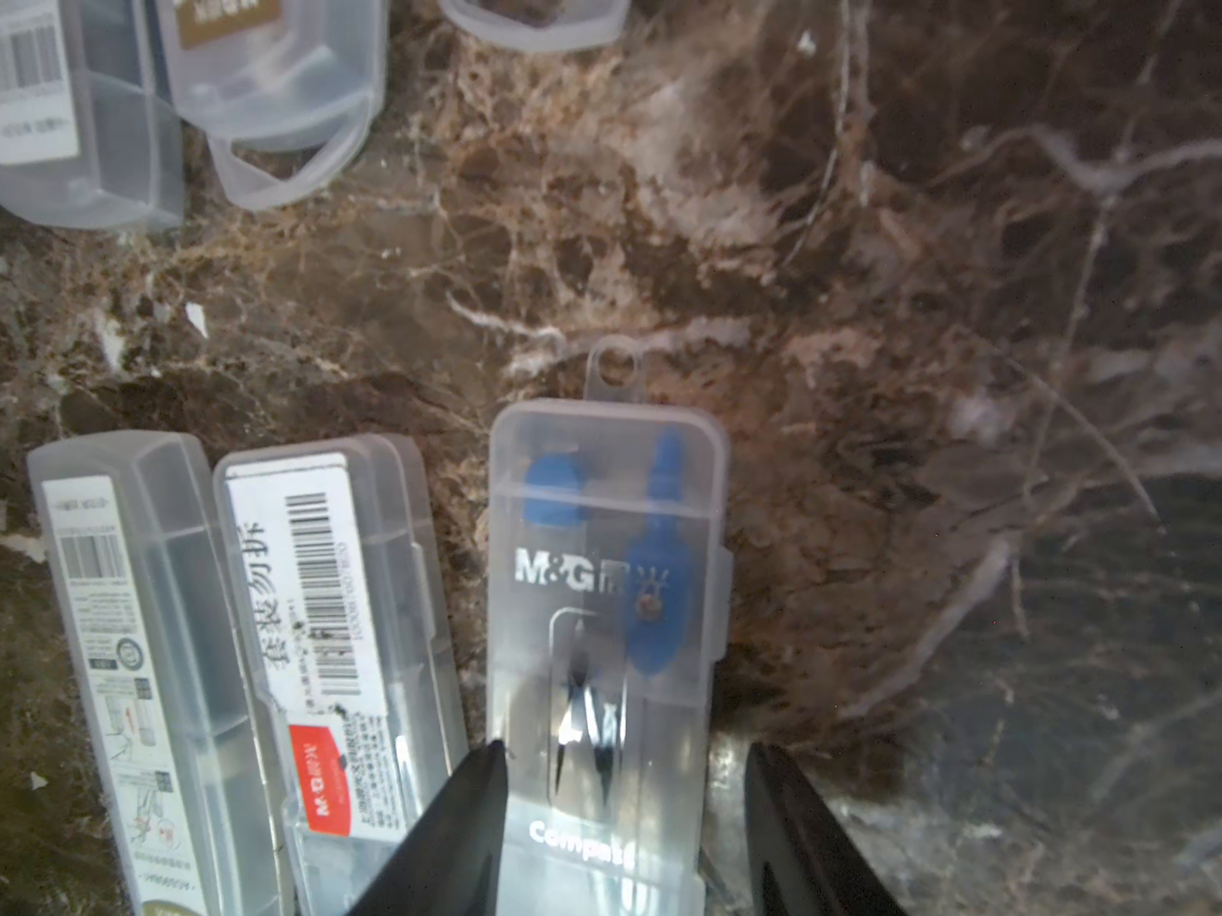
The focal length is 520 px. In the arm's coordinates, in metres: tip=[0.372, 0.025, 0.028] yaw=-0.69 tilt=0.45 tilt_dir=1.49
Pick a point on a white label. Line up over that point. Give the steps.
White label: at (22, 43)
Where the gripper would land: (624, 772)
Gap right in the image ≈ -0.123 m
Gap up in the image ≈ 0.130 m
Image right, in the arm's axes = (cos(yaw), sin(yaw)) = (cos(-0.69), sin(-0.69)) = (0.771, -0.637)
Image up, in the arm's axes = (-sin(yaw), cos(yaw)) = (0.637, 0.771)
Move = gap right · image right + gap up · image up = -0.123 · (0.771, -0.637) + 0.130 · (0.637, 0.771) = (-0.012, 0.179) m
Goal = tip + move = (0.372, 0.025) + (-0.012, 0.179) = (0.360, 0.204) m
Distance to move = √((-0.012)² + 0.179²) = 0.179 m
Lined up before moving (within 0.02 m)? 0.179 ≥ 0.02, so no
